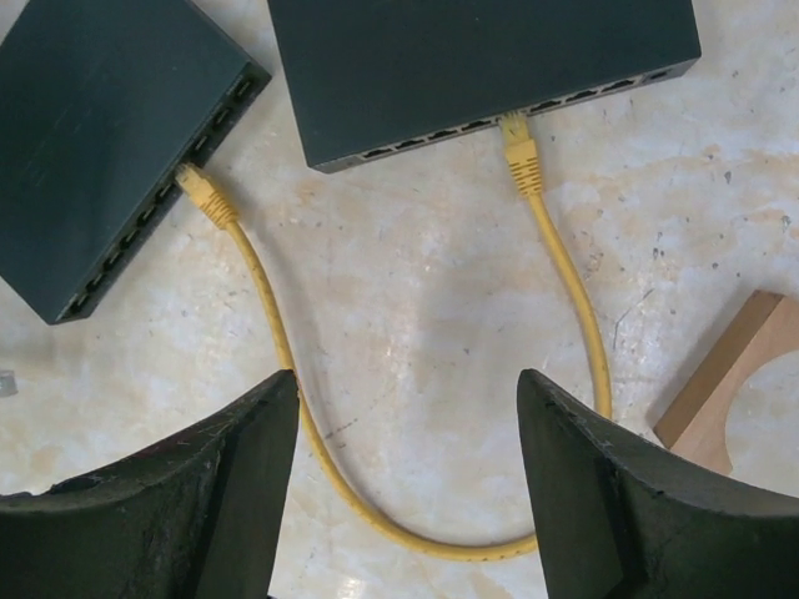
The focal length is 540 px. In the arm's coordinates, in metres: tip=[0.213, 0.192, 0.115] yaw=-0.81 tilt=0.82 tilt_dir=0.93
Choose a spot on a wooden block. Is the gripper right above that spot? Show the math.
Wooden block: pixel (777, 327)
Where the gripper would land: (452, 334)
Gap right in the picture ≈ 0.127 m
Gap up in the picture ≈ 0.009 m
Picture right, in the arm's axes = (cos(yaw), sin(yaw)) = (cos(-0.81), sin(-0.81)) = (0.689, -0.724)
Picture up, in the arm's axes = (-sin(yaw), cos(yaw)) = (0.724, 0.689)
Move = gap right × picture right + gap up × picture up = 0.127 × (0.689, -0.724) + 0.009 × (0.724, 0.689) = (0.094, -0.086) m
Goal = tip + move = (0.213, 0.192) + (0.094, -0.086) = (0.307, 0.106) m
Distance to move = √(0.094² + (-0.086)²) = 0.127 m
Lined up (within 0.02 m)? 0.127 ≥ 0.02, so no
